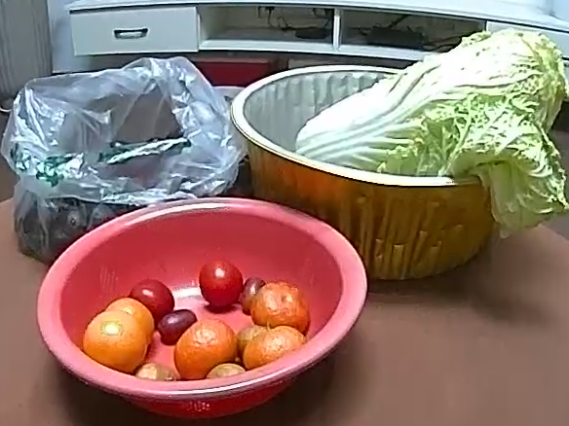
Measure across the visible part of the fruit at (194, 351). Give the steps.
Real size ≈ 3.9 cm
Opposite edges: (174, 363), (233, 330)
Apparent size = sqrt((233 - 174)^2 + (363 - 330)^2) = 68 px
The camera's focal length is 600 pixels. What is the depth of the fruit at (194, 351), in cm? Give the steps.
Depth = focal length * real size / apparent size = 600 * 3.9 / 68 = 34.4 cm
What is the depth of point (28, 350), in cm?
37.0
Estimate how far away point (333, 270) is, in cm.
37.2
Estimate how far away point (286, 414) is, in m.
0.340
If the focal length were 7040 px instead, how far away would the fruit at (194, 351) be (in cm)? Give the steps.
Depth = focal length * real size / apparent size = 7040 * 3.9 / 68 = 403.8 cm
